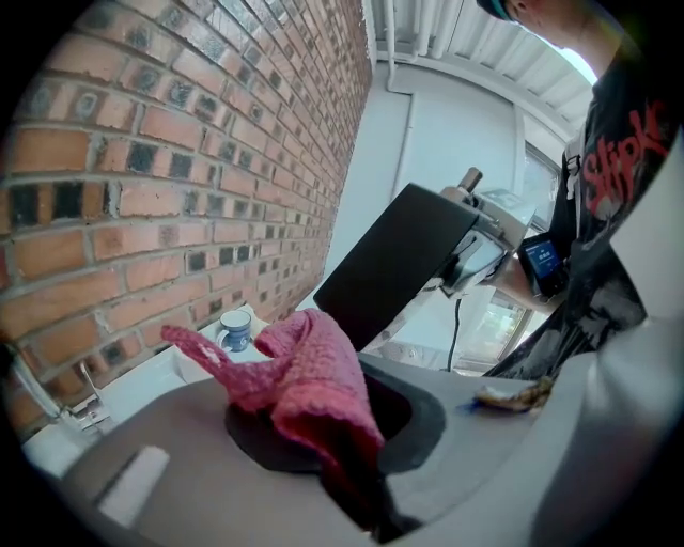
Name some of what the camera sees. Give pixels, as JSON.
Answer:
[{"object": "cloth", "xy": [311, 384]}]

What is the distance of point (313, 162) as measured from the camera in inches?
24.77

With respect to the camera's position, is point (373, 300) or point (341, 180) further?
point (341, 180)

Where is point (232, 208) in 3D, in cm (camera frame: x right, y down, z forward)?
(-27.7, -15.4, 33.4)

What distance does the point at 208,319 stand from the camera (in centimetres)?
34.0

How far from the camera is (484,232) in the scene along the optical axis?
14.8 cm

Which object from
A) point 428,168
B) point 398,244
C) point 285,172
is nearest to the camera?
point 398,244

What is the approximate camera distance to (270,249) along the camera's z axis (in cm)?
55.0

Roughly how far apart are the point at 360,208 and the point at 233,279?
100.8cm

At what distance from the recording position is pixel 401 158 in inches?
39.65

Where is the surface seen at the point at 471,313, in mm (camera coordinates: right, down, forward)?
(1070, 357, 1142)

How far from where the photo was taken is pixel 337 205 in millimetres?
1154

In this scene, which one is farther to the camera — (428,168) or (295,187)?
(428,168)

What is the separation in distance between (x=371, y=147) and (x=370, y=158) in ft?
0.302

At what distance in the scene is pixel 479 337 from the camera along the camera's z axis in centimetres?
158.6

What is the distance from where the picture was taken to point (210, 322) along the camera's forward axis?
1.127 feet

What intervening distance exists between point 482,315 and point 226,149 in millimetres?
1821

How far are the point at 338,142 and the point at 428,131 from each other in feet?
2.481
